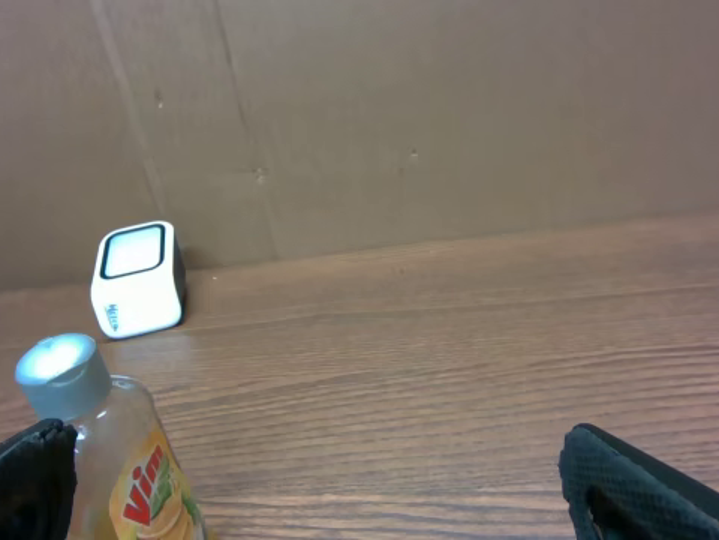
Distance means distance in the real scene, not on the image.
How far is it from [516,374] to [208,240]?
17.16 inches

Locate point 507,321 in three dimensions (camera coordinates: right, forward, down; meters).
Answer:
(0.133, 0.448, 0.047)

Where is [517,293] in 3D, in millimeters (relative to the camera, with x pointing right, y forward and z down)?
(155, 488, 23)

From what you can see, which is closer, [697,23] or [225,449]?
[225,449]

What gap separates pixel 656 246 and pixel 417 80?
1.025ft

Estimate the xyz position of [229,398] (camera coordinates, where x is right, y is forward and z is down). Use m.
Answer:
(-0.110, 0.404, 0.108)

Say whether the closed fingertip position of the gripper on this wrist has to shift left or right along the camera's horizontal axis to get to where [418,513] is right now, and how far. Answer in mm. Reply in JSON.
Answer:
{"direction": "right", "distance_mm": 40}

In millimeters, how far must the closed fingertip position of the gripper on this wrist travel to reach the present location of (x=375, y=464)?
247

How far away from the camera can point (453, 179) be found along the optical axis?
1.931 feet

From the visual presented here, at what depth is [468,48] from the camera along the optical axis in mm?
525

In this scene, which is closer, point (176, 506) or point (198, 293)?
point (176, 506)

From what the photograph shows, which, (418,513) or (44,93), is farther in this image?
(44,93)

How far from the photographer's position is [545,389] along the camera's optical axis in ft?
1.20

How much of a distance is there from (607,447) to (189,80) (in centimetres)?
58.7

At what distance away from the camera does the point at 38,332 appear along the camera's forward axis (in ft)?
1.84

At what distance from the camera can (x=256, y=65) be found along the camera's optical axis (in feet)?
1.79

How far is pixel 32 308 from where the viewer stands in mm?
630

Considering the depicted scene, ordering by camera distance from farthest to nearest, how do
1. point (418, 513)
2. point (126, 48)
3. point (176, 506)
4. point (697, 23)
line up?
point (126, 48) > point (697, 23) > point (418, 513) > point (176, 506)

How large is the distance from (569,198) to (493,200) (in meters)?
0.09

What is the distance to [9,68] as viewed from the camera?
1.845ft

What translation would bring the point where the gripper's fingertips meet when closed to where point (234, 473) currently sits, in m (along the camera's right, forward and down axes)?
(-0.080, 0.236, 0.106)

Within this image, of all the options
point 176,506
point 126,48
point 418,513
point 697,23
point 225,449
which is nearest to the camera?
point 176,506

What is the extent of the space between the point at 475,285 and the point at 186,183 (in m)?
0.38

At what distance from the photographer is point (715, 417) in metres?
0.32

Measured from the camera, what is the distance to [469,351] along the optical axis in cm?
41.5

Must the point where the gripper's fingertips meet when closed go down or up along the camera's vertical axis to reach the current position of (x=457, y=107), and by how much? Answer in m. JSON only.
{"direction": "up", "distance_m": 0.217}

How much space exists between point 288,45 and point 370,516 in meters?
0.47
